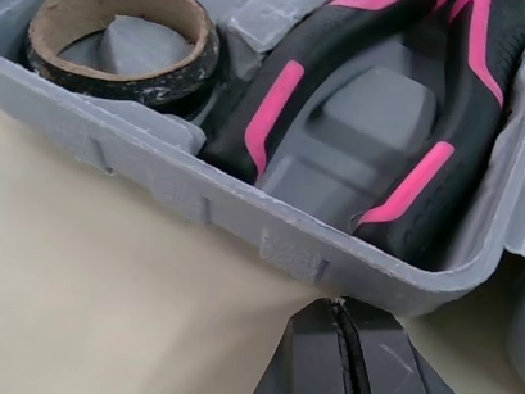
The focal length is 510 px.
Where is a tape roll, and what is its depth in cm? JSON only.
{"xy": [82, 10], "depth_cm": 11.3}
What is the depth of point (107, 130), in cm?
8.9
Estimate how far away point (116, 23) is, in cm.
11.5
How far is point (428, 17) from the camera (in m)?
0.139
